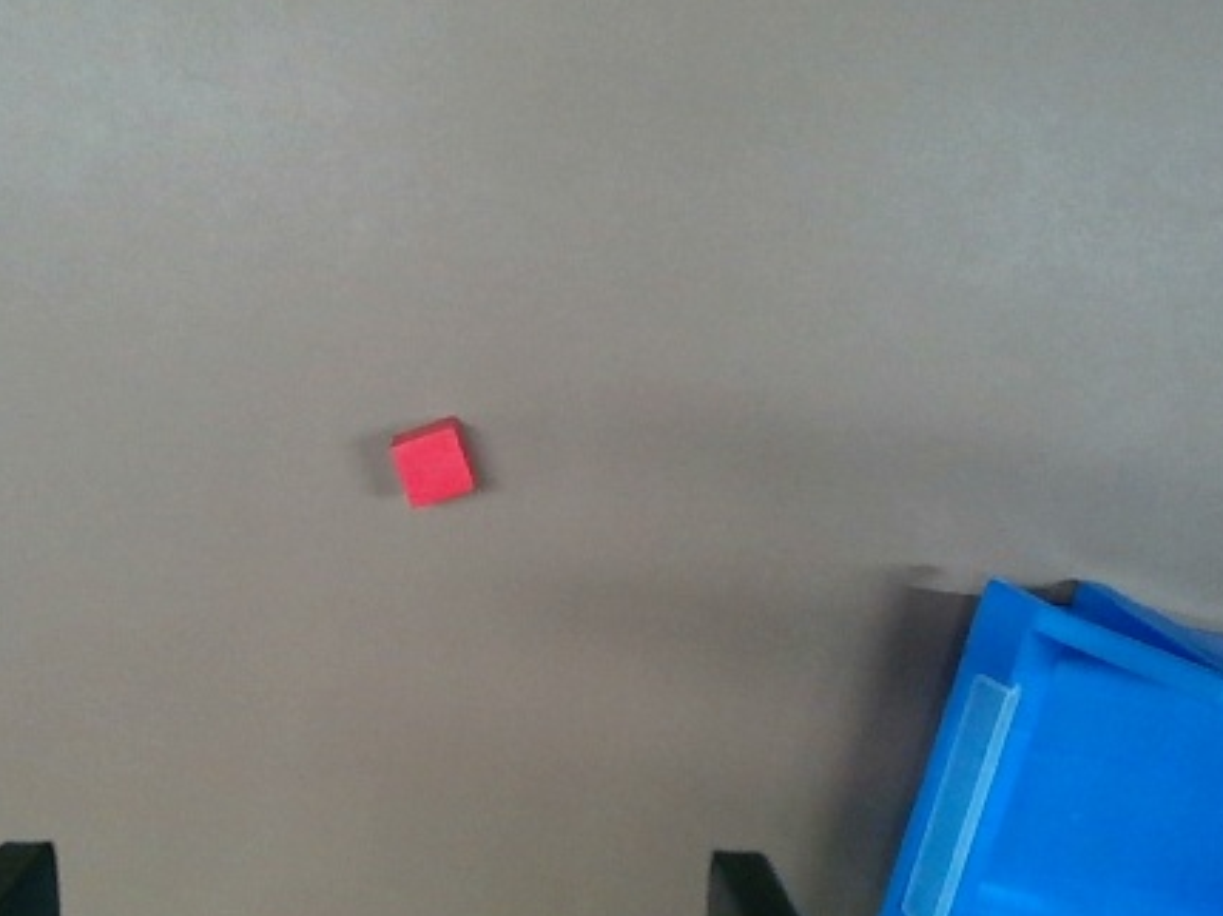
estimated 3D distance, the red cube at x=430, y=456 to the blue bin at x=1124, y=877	19 inches
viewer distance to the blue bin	25 inches
